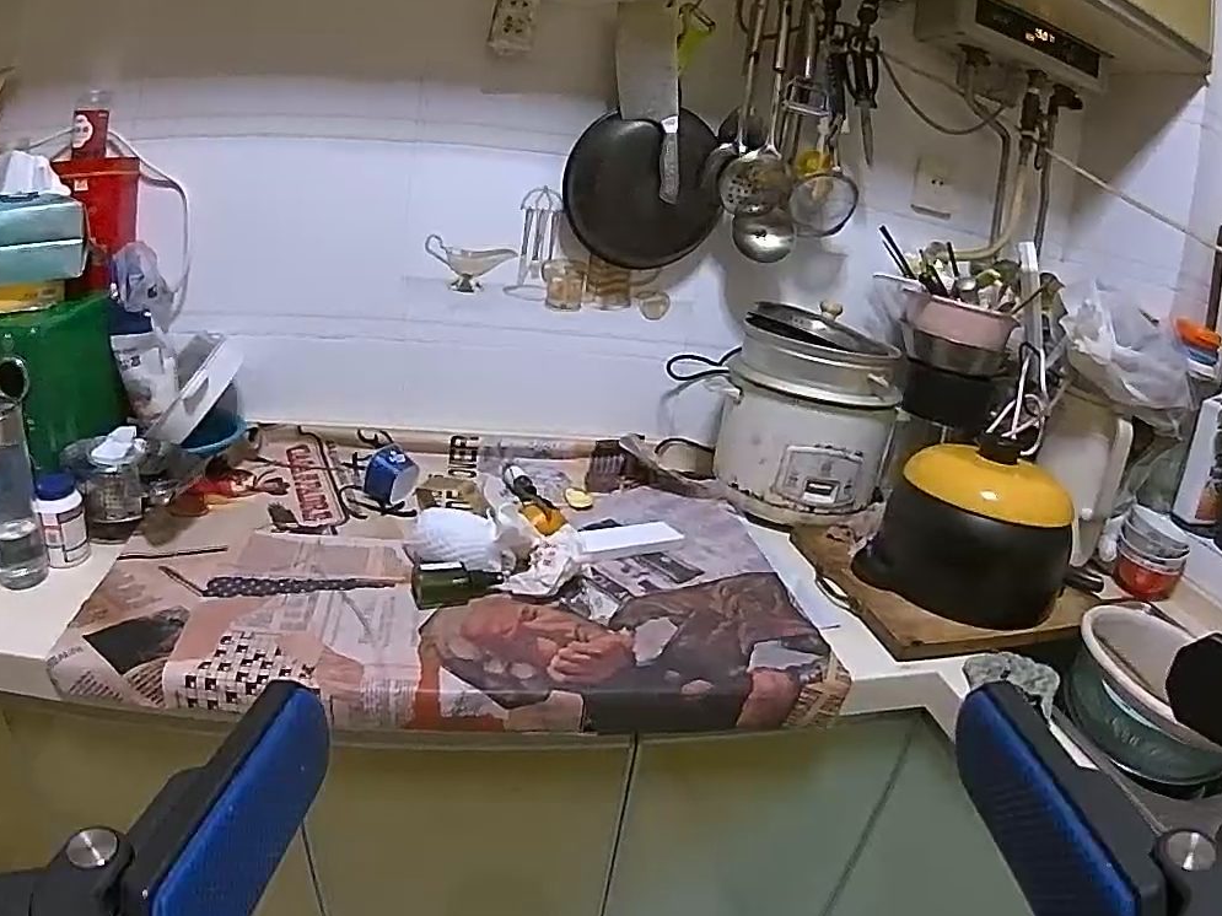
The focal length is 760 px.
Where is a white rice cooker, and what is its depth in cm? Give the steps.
Pixel: (813, 389)
Edges: (801, 523), (815, 312)
Size in the image = √((815 - 801)² + (523 - 312)²) = 211 px
Actual size ≈ 27.9 cm
Depth = focal length × actual size / size in the image = 760 × 27.9 / 211 = 100.5 cm
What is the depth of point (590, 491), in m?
1.057
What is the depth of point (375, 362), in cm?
103.9
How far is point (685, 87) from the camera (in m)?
0.953
